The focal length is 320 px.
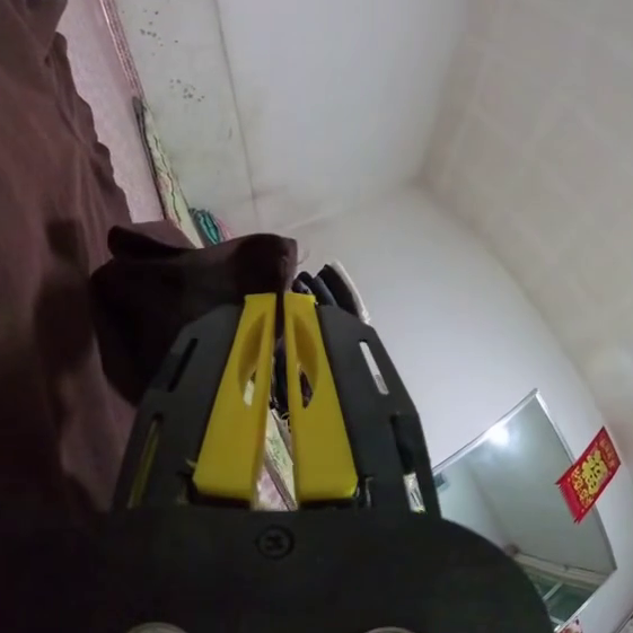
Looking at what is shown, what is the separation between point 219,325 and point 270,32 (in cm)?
167.2

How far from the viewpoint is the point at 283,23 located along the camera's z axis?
1.085 m

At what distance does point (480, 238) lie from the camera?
7.953 feet

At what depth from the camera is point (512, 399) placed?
6.461 ft

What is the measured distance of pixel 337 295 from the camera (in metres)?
1.102

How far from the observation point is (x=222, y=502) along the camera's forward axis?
0.198 ft

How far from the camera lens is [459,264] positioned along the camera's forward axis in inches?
91.98

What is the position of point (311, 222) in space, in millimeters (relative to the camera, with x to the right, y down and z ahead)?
(-34, -758, 2498)

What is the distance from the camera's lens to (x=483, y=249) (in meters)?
2.394

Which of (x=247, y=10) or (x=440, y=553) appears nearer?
(x=440, y=553)

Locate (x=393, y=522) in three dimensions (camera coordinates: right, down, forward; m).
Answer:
(0.015, 0.038, 0.051)

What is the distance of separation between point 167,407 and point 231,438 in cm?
1.9

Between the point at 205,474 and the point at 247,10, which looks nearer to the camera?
the point at 205,474

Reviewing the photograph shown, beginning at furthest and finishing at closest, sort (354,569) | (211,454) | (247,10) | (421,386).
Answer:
1. (421,386)
2. (247,10)
3. (211,454)
4. (354,569)

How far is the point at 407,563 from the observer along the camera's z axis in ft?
0.148

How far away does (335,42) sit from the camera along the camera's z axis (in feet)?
4.165

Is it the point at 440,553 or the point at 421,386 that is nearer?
the point at 440,553

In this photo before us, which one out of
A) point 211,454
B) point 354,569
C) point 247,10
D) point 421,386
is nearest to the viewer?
point 354,569

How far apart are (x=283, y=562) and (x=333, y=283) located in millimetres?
1115

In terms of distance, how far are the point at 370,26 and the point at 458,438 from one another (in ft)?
8.184

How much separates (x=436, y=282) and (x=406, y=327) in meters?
0.442

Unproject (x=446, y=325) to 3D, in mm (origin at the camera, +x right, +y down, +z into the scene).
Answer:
(919, 70, 2155)

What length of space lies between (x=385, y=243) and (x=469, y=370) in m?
1.139
